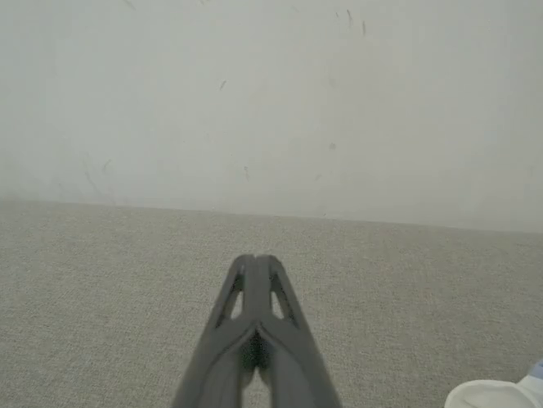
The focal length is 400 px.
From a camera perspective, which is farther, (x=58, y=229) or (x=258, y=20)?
(x=258, y=20)

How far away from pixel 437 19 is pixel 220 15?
272 mm

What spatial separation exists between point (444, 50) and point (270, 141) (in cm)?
25.9

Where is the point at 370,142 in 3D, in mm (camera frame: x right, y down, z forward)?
(143, -88, 590)

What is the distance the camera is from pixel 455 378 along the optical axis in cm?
25.8

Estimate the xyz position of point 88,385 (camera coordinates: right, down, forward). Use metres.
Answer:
(-0.118, 0.117, 0.251)

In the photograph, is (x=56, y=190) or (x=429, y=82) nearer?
(x=429, y=82)

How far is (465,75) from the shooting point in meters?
0.530

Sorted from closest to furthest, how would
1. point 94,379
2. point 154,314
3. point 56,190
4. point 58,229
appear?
point 94,379 < point 154,314 < point 58,229 < point 56,190

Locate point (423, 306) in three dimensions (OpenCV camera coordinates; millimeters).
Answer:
(119, 81, 319)

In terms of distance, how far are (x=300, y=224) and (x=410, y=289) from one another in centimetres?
14.4

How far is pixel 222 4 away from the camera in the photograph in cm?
52.1

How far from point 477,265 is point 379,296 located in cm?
11.9

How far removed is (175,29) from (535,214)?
23.12 inches

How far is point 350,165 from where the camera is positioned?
61.0 cm

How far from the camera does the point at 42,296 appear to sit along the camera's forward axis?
326 mm

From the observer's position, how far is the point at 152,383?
0.252 metres

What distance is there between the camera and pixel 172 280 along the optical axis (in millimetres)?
344

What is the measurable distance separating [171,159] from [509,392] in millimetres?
534

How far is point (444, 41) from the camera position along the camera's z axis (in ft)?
1.679

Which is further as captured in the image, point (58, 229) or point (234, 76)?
point (234, 76)

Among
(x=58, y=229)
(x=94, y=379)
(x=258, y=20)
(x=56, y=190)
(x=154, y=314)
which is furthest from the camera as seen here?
(x=56, y=190)

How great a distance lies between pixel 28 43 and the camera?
1.885 feet
